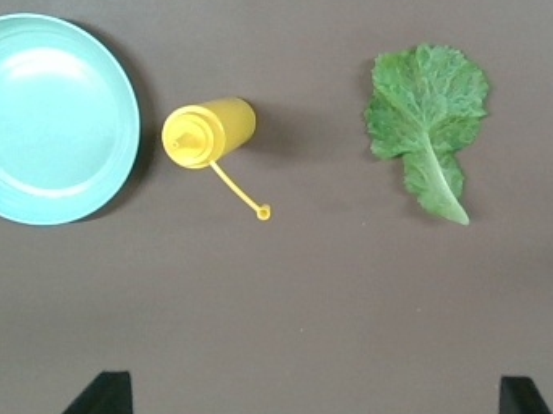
Question: How far from the camera would you say the leaf is? Report lengths in mm. A rough figure will do. Digits only.
Answer: 584

Question: Fingertips to the yellow squeeze bottle, what's the distance? Report lengths in mm. A rough figure will do. Digits only.
Answer: 322

Question: State the lateral offset of the leaf with respect to the gripper tips. Report lengths in mm. A rough figure will do. Digits only. Use signs: + is left.
Answer: -74

